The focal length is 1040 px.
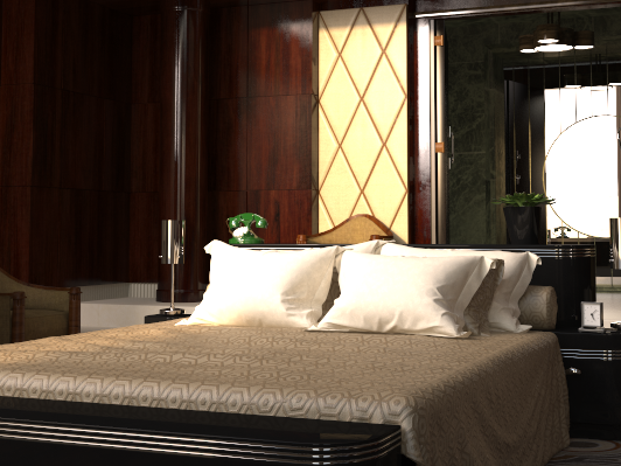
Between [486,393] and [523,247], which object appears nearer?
[486,393]

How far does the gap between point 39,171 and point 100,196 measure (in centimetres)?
65

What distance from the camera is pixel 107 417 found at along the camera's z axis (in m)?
2.16

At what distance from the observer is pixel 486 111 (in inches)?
309

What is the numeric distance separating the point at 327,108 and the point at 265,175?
23.3 inches

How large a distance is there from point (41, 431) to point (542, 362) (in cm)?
167

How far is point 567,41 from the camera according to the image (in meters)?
6.79

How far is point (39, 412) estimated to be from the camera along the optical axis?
222 centimetres

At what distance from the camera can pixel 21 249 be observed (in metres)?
6.12

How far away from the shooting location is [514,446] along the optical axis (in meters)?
2.82

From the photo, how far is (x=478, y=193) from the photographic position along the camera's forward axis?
7.84 meters

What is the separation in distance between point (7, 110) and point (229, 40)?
1508 mm

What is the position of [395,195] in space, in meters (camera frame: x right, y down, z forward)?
(0.53, -0.23, 6.42)

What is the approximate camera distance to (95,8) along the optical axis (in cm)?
666

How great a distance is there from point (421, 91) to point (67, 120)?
2.23 m

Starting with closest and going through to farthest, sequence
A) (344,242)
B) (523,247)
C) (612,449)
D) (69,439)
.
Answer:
(69,439), (612,449), (523,247), (344,242)

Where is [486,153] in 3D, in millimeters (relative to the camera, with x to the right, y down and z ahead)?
(1338, -605, 7841)

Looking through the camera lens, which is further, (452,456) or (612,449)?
(612,449)

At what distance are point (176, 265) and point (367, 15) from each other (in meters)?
1.98

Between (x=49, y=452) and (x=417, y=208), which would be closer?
(x=49, y=452)

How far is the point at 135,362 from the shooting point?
2.63 metres

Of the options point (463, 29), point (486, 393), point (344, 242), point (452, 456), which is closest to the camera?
point (452, 456)

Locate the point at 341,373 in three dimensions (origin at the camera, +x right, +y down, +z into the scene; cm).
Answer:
(7, 32, 245)
